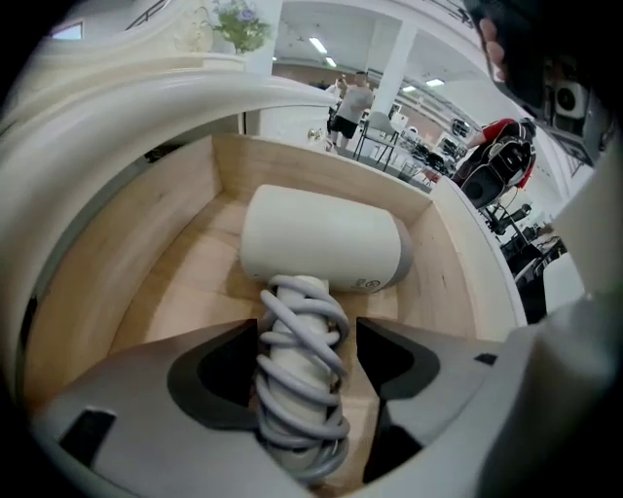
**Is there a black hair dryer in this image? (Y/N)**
N.

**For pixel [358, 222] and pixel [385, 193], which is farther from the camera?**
pixel [385, 193]

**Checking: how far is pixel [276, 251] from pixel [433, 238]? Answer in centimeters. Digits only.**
14.1

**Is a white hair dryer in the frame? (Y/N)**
Y.

